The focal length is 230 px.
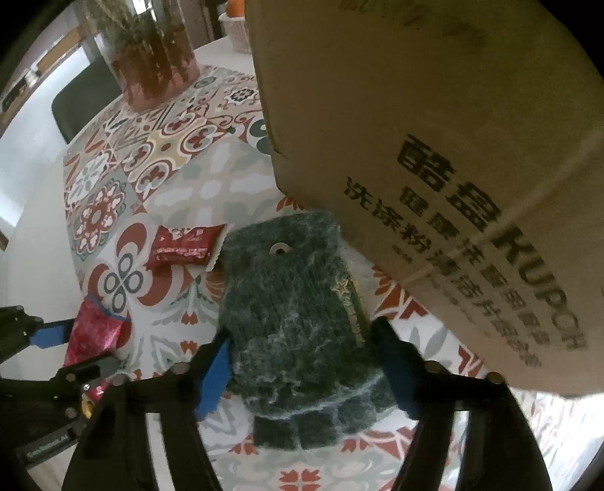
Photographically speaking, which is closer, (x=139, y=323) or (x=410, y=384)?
(x=410, y=384)

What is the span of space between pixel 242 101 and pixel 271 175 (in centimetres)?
12.0

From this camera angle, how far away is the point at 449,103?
3.5 centimetres

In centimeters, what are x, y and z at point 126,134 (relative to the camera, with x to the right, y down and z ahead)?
(-22.7, -15.9, 19.7)

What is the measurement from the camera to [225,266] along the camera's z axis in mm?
117

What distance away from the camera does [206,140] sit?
0.582 ft

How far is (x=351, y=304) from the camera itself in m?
0.098

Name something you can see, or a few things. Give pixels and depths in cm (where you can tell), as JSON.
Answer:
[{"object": "glove", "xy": [298, 332], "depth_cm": 9.4}, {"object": "orange", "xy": [236, 5]}]

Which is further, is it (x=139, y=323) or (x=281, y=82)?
(x=139, y=323)

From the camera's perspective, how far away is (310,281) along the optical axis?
102 millimetres

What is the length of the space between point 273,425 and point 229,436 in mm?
47

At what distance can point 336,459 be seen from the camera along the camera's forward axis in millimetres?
99

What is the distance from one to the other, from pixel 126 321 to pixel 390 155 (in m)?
0.182

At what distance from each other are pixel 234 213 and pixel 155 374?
0.122 metres

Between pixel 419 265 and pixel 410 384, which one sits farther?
pixel 419 265

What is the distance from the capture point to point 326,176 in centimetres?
9.9

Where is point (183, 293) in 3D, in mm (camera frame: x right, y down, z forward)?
(-77, 21, 133)

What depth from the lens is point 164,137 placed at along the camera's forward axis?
0.185 meters
